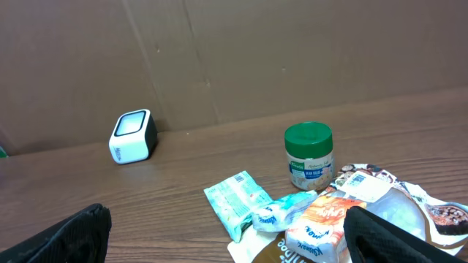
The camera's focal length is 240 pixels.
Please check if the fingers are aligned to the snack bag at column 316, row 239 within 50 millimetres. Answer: No.
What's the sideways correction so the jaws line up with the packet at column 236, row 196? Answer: Right 5 millimetres.
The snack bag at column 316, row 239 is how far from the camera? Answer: 206 millimetres.
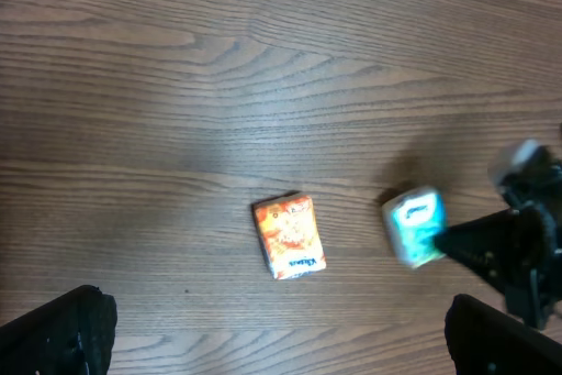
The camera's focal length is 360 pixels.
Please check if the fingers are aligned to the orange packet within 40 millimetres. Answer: No.
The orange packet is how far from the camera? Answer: 325 millimetres.
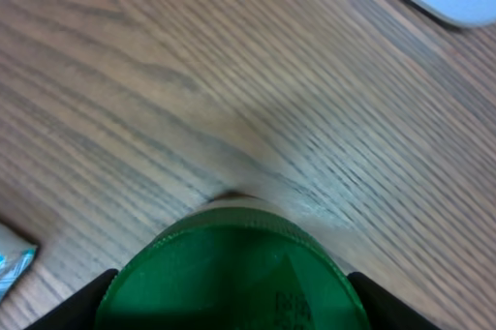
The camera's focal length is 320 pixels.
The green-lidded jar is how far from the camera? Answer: 72 millimetres.
